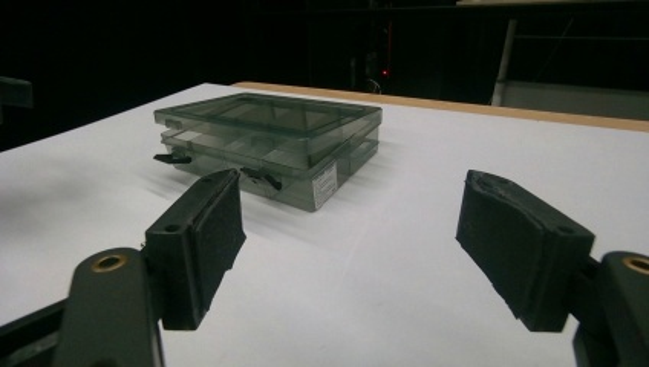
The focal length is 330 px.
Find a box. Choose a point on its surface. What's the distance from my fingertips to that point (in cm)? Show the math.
Where the fingertips would meet: pixel (350, 202), depth ≈ 11.2 cm
Box: pixel (296, 141), depth ≈ 26.5 cm
Ahead = object depth - fingertip depth = 26.5 - 11.2 = 15.3 cm
Right of the fingertips ≈ -3.1 cm
Down from the fingertips ≈ -4.0 cm
Total distance = √(ahead² + right² + down²) = √(15.3² + (-3.1)² + (-4.0)²) = 16.1 cm
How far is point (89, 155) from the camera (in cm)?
42.5
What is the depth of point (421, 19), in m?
1.11
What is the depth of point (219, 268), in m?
0.08
